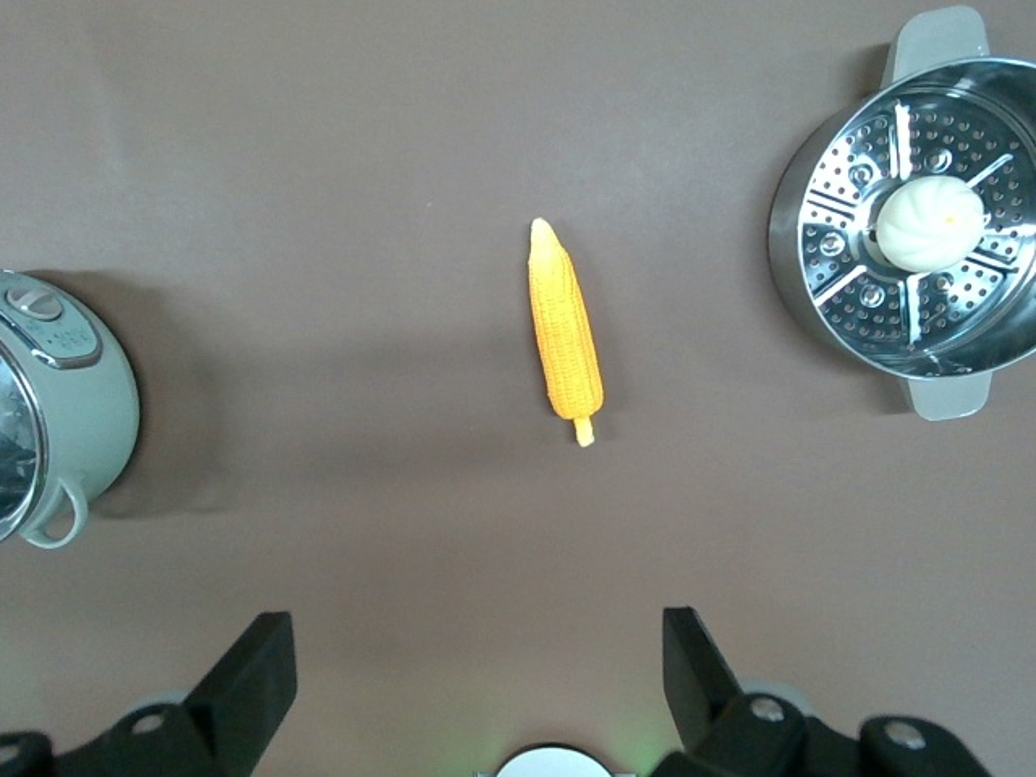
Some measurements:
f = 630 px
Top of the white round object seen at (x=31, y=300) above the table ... 9 centimeters
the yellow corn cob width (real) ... 5 centimeters
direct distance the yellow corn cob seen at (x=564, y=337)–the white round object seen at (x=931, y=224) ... 31 centimeters
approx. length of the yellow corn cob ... 21 centimeters
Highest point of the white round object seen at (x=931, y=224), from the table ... 5 centimeters
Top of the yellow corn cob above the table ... 4 centimeters
